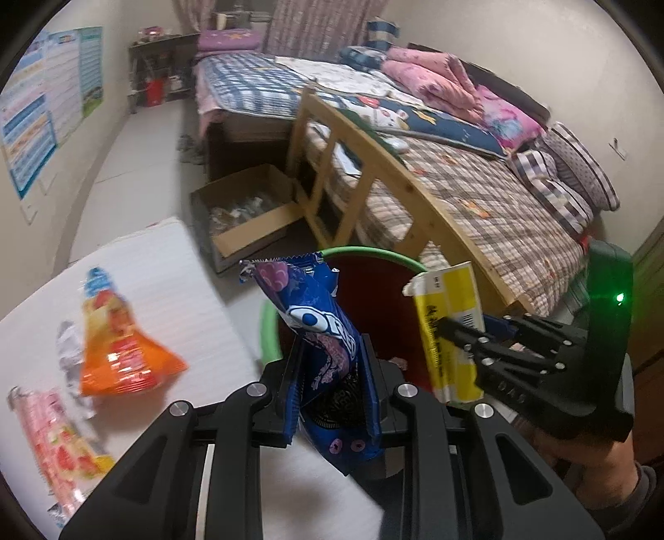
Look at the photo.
lens-to-spot at (x=364, y=63) distance:
154.1 cm
how much farther the spot at (x=237, y=155) is than the spot at (x=261, y=401):
63.8 cm
the spot at (x=197, y=143) farther than the spot at (x=458, y=160) by:
22.4 cm
nearer the camera, the spot at (x=186, y=164) or the spot at (x=531, y=291):
The spot at (x=531, y=291)
distance between the spot at (x=197, y=143) and the spot at (x=261, y=401):
149.8 cm
